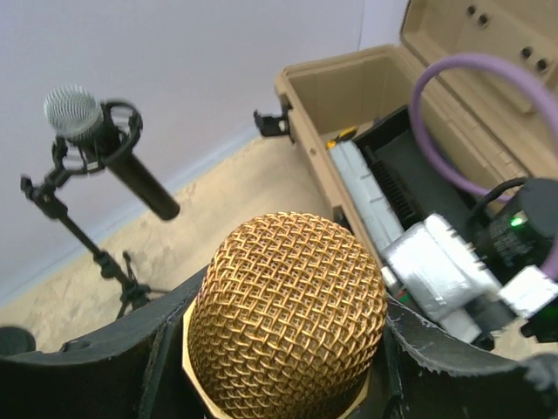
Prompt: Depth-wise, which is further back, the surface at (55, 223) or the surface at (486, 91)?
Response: surface at (55, 223)

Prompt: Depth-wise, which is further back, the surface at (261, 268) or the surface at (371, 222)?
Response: surface at (371, 222)

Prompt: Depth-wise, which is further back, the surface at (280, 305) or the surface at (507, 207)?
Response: surface at (507, 207)

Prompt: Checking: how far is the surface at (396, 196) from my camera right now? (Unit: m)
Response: 0.577

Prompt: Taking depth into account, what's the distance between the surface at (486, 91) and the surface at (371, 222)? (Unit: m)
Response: 0.265

